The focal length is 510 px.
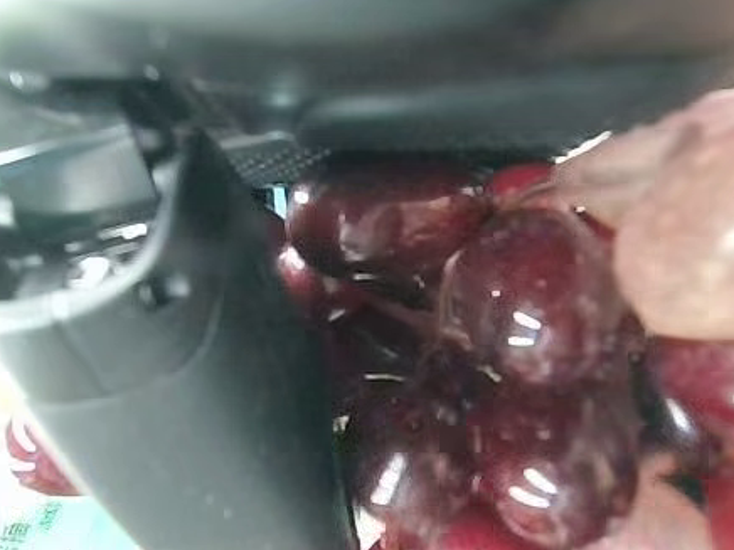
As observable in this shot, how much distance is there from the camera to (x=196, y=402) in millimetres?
57

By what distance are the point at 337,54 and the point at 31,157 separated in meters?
0.032

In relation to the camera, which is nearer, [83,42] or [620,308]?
[83,42]

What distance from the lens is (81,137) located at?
5.0 cm

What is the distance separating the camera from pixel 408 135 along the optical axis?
0.058 meters

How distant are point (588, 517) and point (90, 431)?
6.7 cm

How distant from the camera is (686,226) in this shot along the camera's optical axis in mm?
72

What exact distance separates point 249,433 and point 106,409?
0.058 feet

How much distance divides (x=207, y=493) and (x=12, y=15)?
56 mm

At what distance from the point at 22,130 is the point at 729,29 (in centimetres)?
6.6

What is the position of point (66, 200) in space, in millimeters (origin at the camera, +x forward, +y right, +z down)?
(53, -32, -8)

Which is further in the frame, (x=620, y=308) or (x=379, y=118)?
(x=620, y=308)

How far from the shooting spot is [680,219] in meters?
0.073

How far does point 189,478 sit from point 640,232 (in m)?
0.071

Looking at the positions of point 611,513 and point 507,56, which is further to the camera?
point 611,513

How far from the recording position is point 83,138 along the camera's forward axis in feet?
0.164

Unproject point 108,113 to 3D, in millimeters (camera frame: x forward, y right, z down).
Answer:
(49, -25, -16)

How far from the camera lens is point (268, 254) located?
0.215 feet

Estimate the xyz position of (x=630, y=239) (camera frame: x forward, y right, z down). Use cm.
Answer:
(7.7, 3.8, -0.5)

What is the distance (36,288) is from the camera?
53 mm

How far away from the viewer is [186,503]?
0.214ft
